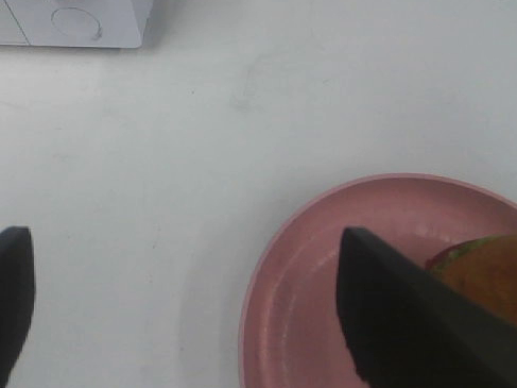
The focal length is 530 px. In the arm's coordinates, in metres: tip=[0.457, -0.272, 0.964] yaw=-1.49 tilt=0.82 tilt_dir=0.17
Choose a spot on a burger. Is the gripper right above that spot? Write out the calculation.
Burger: at (490, 267)
Where the gripper would land: (211, 341)
Gap right in the picture ~ 0.129 m
Gap up in the picture ~ 0.025 m
Picture right, in the arm's axes = (cos(yaw), sin(yaw)) = (cos(-1.49), sin(-1.49)) = (0.081, -0.997)
Picture up, in the arm's axes = (-sin(yaw), cos(yaw)) = (0.997, 0.081)
Move = gap right * picture right + gap up * picture up = 0.129 * (0.081, -0.997) + 0.025 * (0.997, 0.081) = (0.035, -0.127) m
New position = tip + move = (0.457, -0.272) + (0.035, -0.127) = (0.492, -0.399) m
Distance to move = sqrt(0.035**2 + (-0.127)**2) = 0.132 m
Lined up (within 0.02 m)? 0.132 >= 0.02, so no
